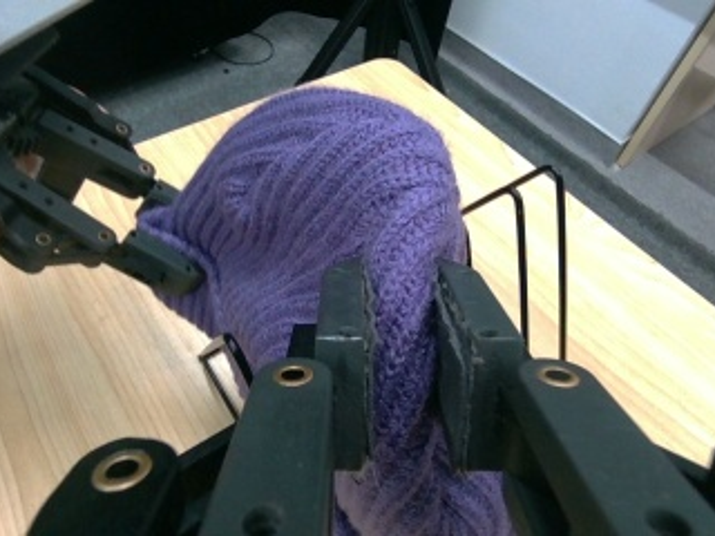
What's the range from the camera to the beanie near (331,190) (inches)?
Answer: The beanie near (331,190) sits about 5.0 in away.
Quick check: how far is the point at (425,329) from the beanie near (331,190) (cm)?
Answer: The distance is about 5.0 cm.
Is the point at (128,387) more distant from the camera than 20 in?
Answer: No
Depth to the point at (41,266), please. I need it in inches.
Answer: Approximately 7.3 in.
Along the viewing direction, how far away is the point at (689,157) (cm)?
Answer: Around 142.8 cm.
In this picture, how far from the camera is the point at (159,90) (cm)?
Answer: It's about 149.4 cm away.
